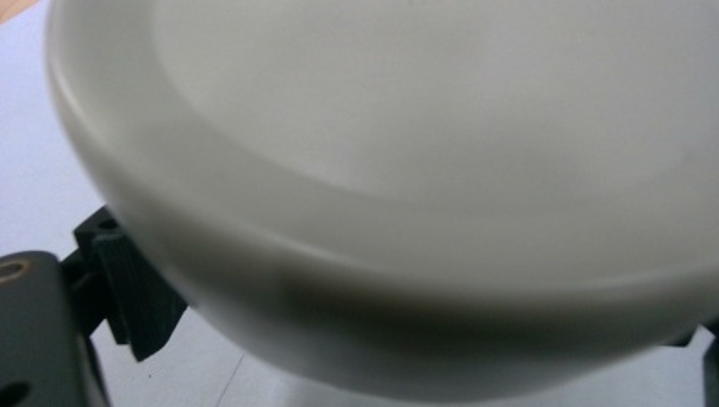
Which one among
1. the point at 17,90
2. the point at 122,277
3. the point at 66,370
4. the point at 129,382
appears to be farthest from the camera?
the point at 17,90

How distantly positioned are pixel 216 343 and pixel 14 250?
0.120m

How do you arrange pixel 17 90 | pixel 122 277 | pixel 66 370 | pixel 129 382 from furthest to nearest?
pixel 17 90
pixel 129 382
pixel 122 277
pixel 66 370

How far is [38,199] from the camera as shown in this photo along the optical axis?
203mm

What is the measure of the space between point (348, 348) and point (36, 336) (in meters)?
0.047

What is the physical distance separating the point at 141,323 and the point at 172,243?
0.054 feet

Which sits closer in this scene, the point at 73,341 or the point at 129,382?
the point at 73,341

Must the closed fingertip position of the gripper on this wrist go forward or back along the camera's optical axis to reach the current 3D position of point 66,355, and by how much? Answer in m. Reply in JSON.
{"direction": "back", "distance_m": 0.058}

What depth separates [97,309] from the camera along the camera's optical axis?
0.069m

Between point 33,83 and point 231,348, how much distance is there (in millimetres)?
236

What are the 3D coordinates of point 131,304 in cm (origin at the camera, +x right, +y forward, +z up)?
(-4.4, 7.0, -1.9)

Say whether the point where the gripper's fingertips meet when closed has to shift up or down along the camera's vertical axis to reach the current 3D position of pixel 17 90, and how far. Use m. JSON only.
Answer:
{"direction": "up", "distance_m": 0.071}

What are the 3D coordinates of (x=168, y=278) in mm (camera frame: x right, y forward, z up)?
(-39, 75, -15)

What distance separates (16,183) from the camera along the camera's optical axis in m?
0.207

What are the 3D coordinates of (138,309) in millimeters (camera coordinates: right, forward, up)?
(-43, 71, -20)

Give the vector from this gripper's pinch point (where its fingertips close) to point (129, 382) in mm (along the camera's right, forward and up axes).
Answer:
(-104, 49, -81)

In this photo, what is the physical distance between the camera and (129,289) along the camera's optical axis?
0.069 m

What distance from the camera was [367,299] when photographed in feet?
0.207

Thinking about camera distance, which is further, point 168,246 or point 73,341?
point 168,246

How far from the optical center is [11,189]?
0.205 meters

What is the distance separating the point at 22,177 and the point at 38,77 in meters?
0.089

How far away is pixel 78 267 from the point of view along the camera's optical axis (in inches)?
2.79

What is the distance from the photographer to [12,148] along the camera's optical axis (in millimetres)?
220

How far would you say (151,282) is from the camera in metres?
0.072

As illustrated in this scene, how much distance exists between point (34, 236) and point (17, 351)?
18.7 cm

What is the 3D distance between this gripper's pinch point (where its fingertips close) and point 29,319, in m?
0.079

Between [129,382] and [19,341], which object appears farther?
[129,382]
